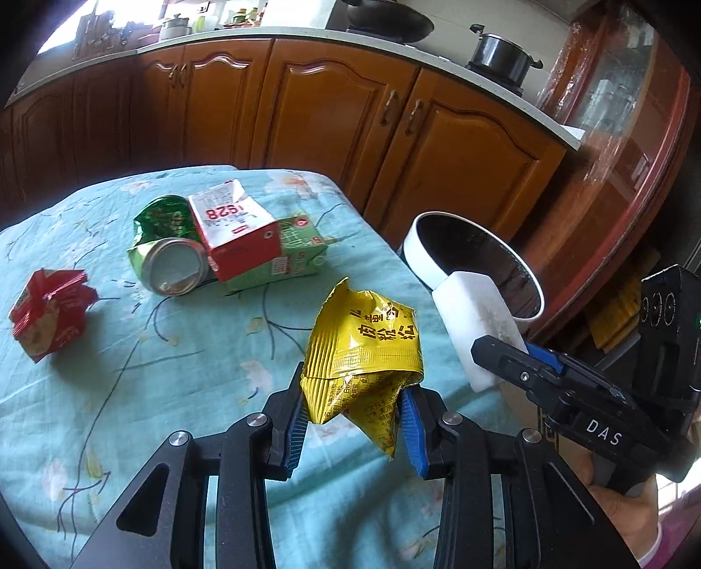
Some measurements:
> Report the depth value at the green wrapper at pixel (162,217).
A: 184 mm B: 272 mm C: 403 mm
A
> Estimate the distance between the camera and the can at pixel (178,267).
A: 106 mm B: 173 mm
B
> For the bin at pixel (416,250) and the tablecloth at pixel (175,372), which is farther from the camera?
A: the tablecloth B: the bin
B
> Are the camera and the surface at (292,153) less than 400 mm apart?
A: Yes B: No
B
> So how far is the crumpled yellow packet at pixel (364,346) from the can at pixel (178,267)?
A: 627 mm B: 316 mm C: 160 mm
C
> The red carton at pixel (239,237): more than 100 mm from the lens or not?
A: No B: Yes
B
